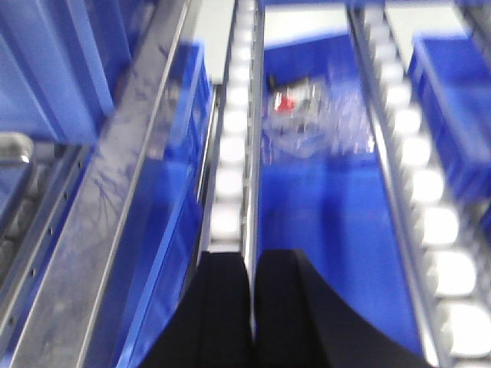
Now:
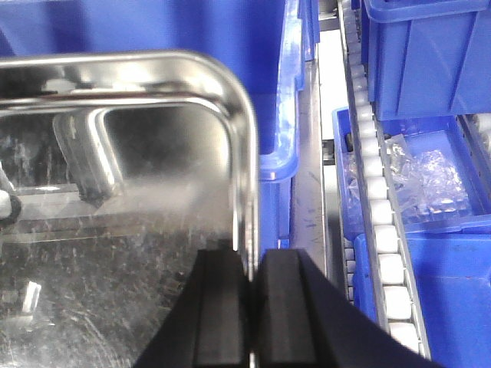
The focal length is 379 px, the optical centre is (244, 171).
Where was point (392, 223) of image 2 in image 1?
[245, 114]
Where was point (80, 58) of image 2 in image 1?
out of view
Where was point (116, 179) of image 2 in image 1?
out of view
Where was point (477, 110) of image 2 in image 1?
[363, 5]
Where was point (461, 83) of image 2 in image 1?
out of view
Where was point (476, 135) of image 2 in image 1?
[370, 48]
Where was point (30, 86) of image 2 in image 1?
out of view
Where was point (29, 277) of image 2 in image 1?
out of view
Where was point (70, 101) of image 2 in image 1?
out of view
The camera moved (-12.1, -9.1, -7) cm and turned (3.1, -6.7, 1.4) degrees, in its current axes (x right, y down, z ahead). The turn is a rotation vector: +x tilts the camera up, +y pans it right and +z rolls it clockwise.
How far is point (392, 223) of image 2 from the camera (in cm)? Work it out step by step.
In image 1: (245, 114)
Lens distortion: small
With the camera's turn undone = (245, 114) rotated by (-3.1, 6.7, -1.4) degrees = (288, 134)
Disparity in x = 288 - 392 = -104 px
Pixels from centre = 288 - 244 = 44 px
Depth = (focal length * move right - pixels from centre * move ahead) / disparity = (379 * (-12.1) - 44 * (-7)) / (-104) = (-4585.9 - (-308)) / (-104) = -4277.9 / (-104) = 41.1 cm
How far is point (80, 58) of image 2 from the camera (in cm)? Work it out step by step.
In image 1: out of view, so can't triangulate
Depth ~ 16.3 cm
